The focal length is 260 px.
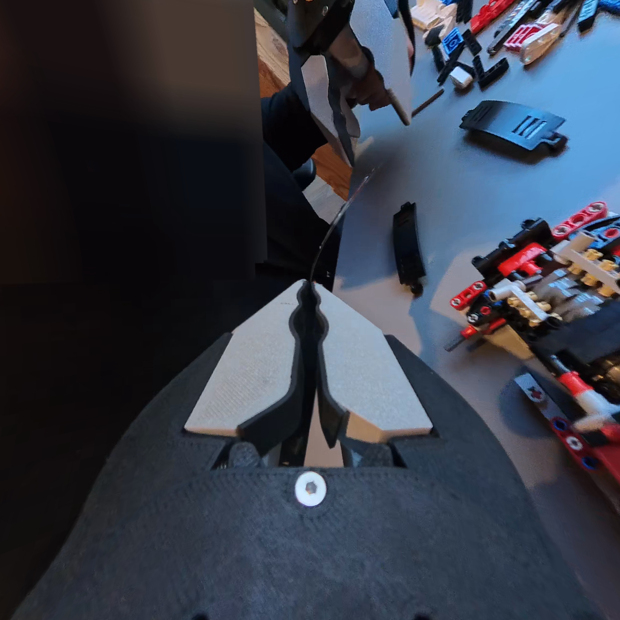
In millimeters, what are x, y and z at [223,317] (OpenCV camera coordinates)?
(-95, 8, 285)

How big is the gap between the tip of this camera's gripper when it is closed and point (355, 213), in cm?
22.5

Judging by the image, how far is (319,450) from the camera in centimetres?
25.9

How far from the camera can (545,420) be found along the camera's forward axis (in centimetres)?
14.4

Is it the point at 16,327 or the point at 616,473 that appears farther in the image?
the point at 16,327

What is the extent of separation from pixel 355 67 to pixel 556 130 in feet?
0.563

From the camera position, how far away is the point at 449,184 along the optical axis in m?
0.242

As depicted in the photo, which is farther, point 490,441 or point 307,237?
point 307,237

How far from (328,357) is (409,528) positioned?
48 mm

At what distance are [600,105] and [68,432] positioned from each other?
444 mm

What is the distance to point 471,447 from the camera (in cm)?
6.1

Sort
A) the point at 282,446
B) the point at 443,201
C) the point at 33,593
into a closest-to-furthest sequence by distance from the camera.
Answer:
the point at 33,593 < the point at 443,201 < the point at 282,446

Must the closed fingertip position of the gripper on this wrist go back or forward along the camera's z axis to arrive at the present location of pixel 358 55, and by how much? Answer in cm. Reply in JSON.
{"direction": "forward", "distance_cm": 7.4}

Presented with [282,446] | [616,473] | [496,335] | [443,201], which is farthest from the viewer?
[282,446]

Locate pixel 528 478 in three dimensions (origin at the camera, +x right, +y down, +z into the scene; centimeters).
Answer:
(11.9, 9.2, 14.2)

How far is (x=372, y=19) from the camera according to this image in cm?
18.5

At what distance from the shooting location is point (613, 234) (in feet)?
0.424

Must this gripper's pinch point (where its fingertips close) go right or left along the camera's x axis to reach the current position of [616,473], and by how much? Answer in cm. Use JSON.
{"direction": "right", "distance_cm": 12.6}

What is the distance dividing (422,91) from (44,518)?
544mm

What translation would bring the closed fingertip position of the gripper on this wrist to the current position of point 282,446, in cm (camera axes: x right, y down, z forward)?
(-2.9, 16.2, 12.9)

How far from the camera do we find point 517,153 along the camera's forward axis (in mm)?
203

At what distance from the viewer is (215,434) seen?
0.208 ft

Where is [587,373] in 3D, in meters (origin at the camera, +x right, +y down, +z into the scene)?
(0.122, 0.028, 0.115)

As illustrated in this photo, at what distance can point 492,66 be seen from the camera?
236mm

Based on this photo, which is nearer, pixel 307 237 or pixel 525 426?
pixel 525 426

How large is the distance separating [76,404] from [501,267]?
1.053ft

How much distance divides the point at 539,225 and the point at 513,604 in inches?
6.75
